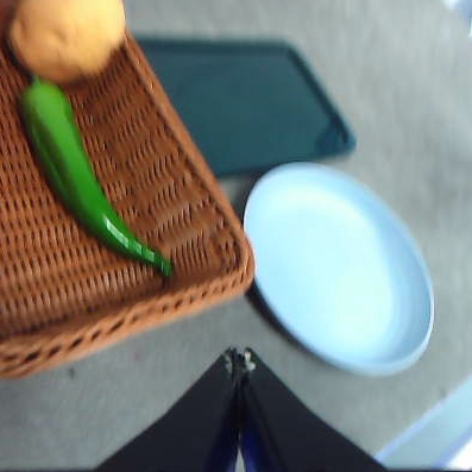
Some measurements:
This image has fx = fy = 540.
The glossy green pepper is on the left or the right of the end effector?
left
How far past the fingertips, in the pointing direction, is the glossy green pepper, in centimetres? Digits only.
23.7
